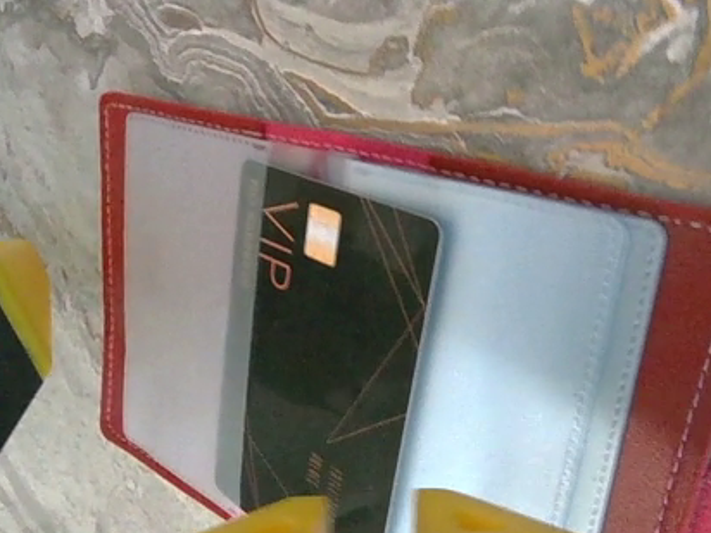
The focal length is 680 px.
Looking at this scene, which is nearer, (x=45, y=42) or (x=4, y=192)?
(x=45, y=42)

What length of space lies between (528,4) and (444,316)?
5.8 cm

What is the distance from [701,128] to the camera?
102mm

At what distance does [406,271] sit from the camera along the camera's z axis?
0.130 metres

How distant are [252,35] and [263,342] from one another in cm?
7.1

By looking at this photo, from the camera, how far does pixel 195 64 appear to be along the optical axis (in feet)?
0.550

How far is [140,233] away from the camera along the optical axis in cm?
18.9

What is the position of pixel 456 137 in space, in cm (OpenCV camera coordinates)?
(1.9, -2.4, 12.7)

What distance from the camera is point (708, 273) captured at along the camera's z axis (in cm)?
10.2

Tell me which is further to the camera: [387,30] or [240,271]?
[240,271]

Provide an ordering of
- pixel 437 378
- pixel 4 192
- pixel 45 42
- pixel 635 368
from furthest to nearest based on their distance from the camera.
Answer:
pixel 4 192 → pixel 45 42 → pixel 437 378 → pixel 635 368

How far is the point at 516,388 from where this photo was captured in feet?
0.408

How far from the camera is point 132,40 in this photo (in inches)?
7.14

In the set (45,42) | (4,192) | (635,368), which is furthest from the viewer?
(4,192)

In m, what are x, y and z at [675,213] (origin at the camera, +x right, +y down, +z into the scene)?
(0.050, -0.008, 0.105)

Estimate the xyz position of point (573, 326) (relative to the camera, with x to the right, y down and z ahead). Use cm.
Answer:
(3.8, 1.1, 11.7)

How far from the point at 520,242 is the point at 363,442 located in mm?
56

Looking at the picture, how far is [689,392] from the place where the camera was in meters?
0.108

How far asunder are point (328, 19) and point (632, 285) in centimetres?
8.1

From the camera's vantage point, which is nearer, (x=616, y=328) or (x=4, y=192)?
(x=616, y=328)

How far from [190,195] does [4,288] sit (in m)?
0.050

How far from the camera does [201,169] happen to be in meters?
0.168

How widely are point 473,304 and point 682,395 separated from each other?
0.038 m
